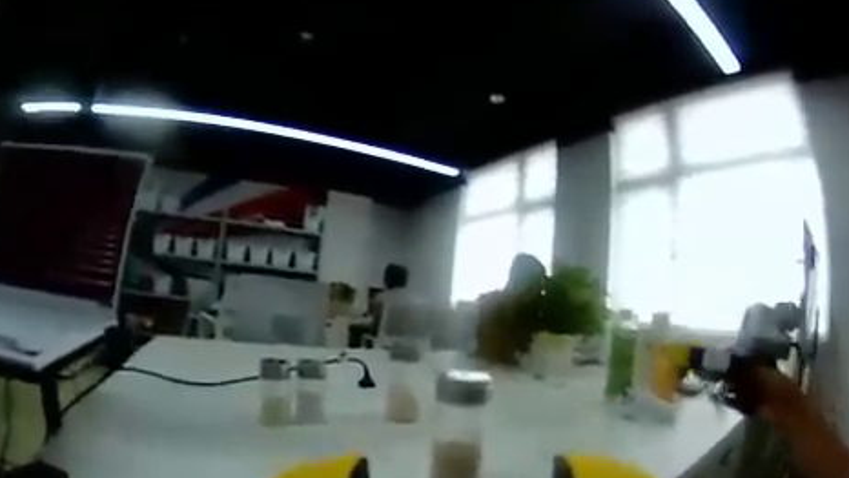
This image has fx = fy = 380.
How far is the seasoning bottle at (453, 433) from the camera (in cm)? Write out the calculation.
True size ~ 4.8 cm
Endpoints: (434, 432), (484, 435)
Size in pixels = sqrt((484 - 434)**2 + (435 - 432)**2) = 50 px
Depth = focal length * true size / size in pixels = 380 * 4.8 / 50 = 36.5 cm
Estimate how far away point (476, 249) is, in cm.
447.7
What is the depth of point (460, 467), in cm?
34.4
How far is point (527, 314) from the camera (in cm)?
123.3
